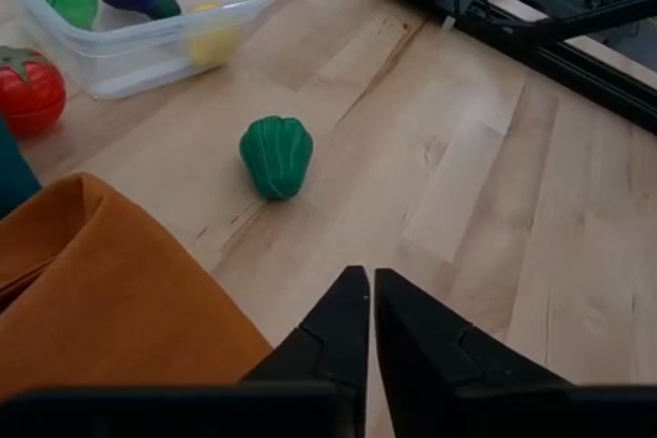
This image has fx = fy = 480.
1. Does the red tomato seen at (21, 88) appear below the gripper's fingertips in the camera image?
no
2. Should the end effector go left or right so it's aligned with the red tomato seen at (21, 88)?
left
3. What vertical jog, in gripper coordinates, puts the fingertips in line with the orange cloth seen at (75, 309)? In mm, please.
down by 36 millimetres
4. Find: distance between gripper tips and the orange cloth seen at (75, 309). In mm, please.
119 millimetres
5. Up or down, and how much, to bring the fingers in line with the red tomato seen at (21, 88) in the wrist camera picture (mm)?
up by 30 millimetres
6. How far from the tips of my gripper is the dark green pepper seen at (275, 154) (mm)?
215 millimetres
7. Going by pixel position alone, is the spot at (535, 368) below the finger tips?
yes
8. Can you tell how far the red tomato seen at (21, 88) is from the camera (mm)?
274 millimetres
